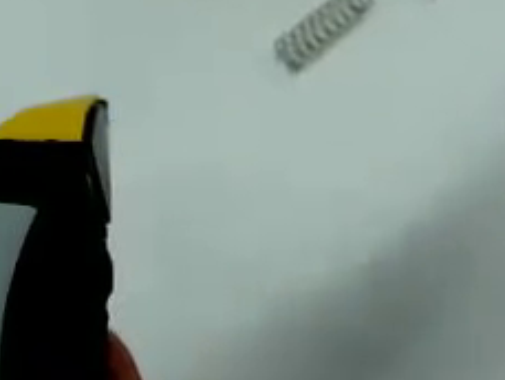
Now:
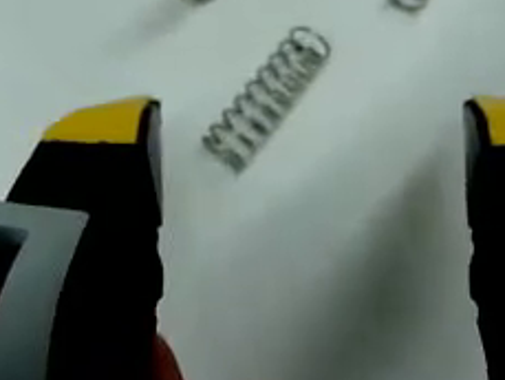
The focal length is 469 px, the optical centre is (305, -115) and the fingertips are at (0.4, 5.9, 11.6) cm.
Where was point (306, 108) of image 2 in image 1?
[348, 43]
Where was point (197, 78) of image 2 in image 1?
[271, 13]
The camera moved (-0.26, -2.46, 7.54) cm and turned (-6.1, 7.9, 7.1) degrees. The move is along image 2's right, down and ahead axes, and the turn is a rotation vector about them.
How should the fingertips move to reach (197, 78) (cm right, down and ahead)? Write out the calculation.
Match in image 1: (271, 13)
Lens distortion: too large to triangulate
Depth by eye: about 14.5 cm
Right of the camera: about -3.6 cm
Down from the camera: about 6.5 cm
Offset = (right, down, depth) - fingertips = (-3.6, 6.5, 14.5) - (0.4, 5.9, 11.6) = (-4.0, 0.6, 2.9) cm
Would the fingertips close on that exact spot? no
